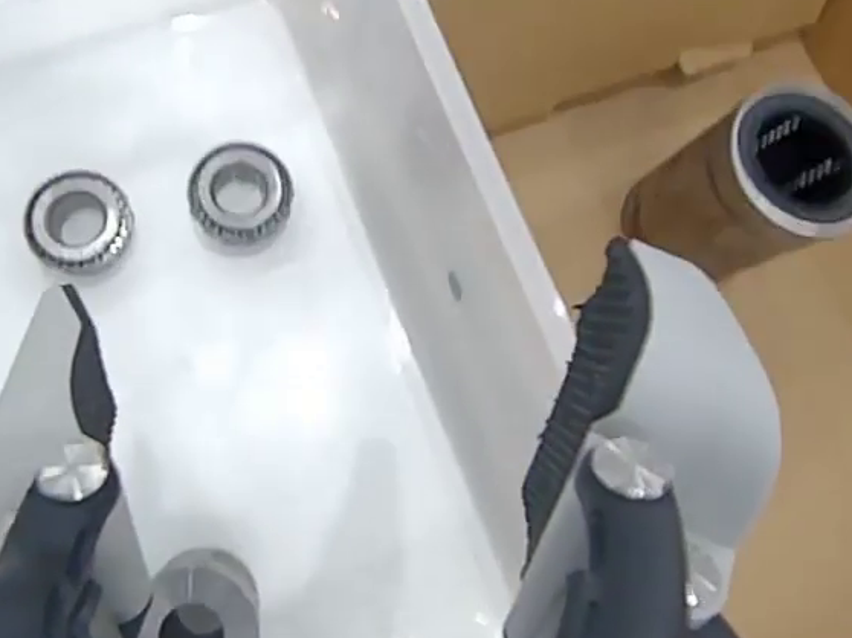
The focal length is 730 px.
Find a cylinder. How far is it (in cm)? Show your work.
Pixel: (788, 167)
Edges: (708, 130), (795, 246)
Size in pixels = √((795 - 708)² + (246 - 130)²) = 145 px
Actual size ≈ 4.5 cm
Depth = focal length · actual size / size in pixels = 730 · 4.5 / 145 = 22.7 cm
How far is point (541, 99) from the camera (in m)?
0.28
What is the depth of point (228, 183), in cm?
27.7
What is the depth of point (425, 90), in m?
0.20
